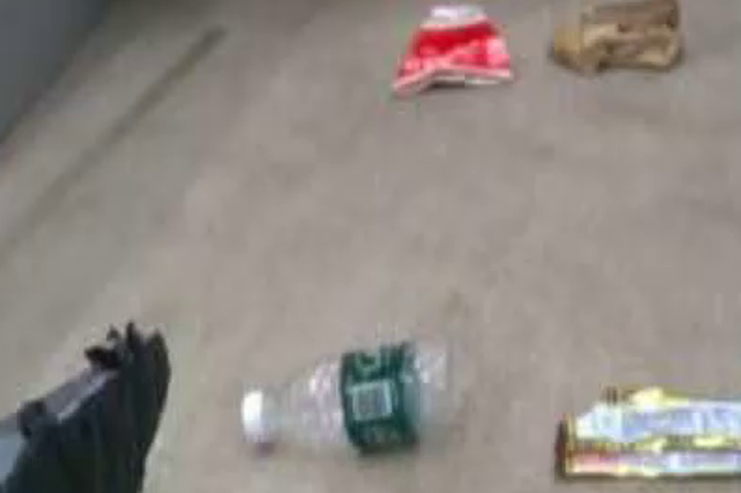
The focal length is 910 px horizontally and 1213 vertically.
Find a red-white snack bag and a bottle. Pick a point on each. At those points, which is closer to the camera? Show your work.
Red-white snack bag: at (456, 47), depth ~ 126.6 cm
Bottle: at (368, 402), depth ~ 72.6 cm
Comparison: 72.6 < 126.6
Closer: bottle
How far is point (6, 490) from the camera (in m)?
0.09
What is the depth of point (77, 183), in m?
1.17
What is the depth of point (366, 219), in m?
1.03
